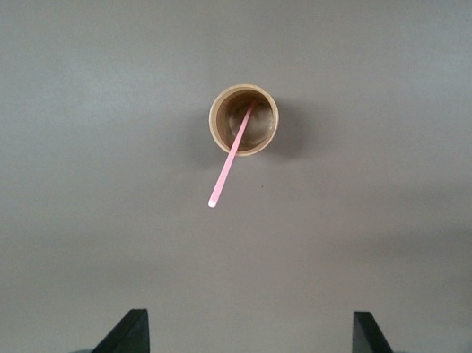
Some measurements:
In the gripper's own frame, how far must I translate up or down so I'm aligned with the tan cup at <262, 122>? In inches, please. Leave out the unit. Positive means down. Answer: -5
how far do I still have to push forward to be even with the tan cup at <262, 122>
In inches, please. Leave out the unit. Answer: 15
